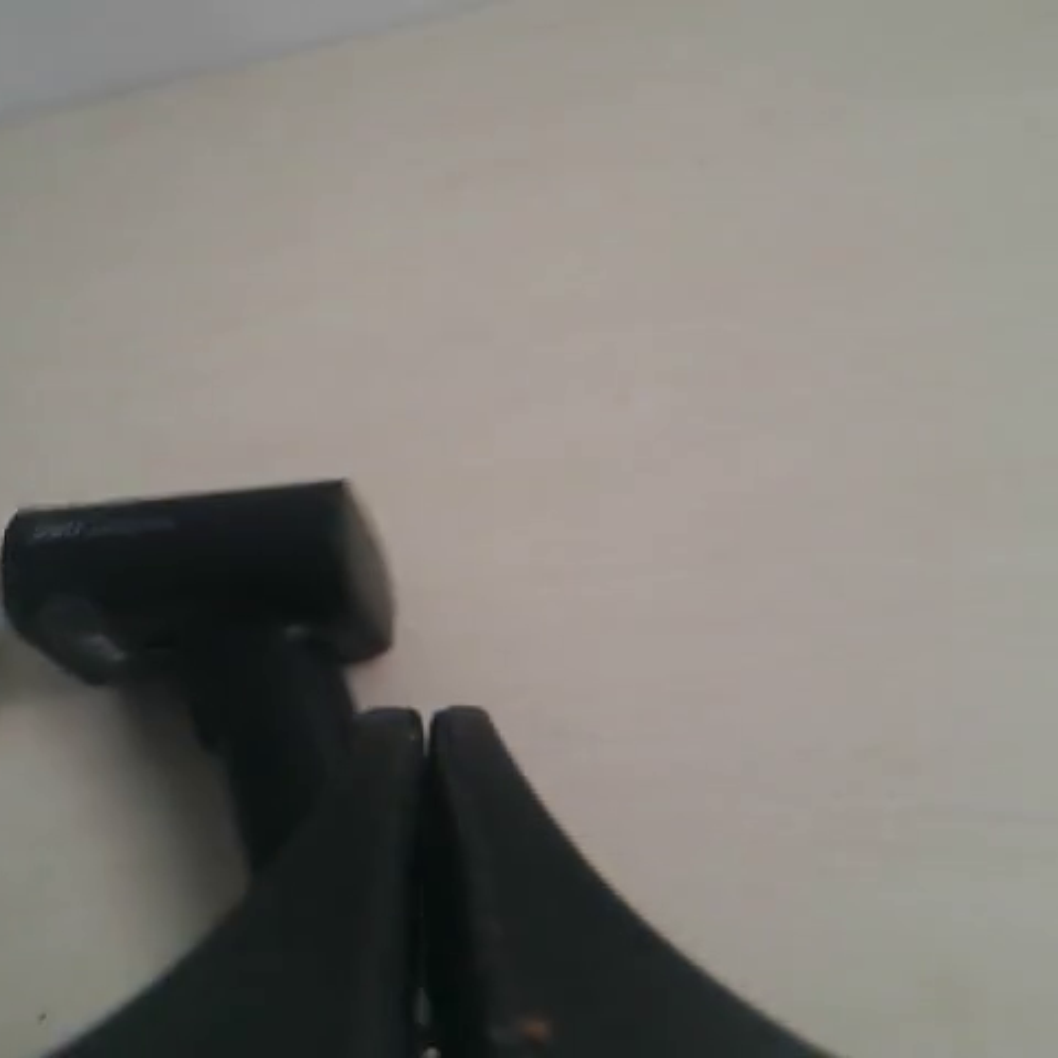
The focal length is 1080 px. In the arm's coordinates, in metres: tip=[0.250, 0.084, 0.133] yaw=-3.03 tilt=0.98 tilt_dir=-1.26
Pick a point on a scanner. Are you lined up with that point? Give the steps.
Scanner: pixel (192, 574)
Going straight down, the gripper lands at: (604, 1017)
Offset right in the image ≈ -0.092 m
Offset up in the image ≈ 0.099 m
Image right, in the arm's axes = (cos(yaw), sin(yaw)) = (cos(-3.03), sin(-3.03)) = (-0.994, -0.111)
Image up, in the arm's axes = (-sin(yaw), cos(yaw)) = (0.111, -0.994)
Move = offset right × image right + offset up × image up = -0.092 × (-0.994, -0.111) + 0.099 × (0.111, -0.994) = (0.102, -0.088) m
Goal = tip + move = (0.250, 0.084) + (0.102, -0.088) = (0.352, -0.004) m
Distance to move = √(0.102² + (-0.088)²) = 0.135 m
Lined up (within 0.02 m)? 0.135 ≥ 0.02, so no
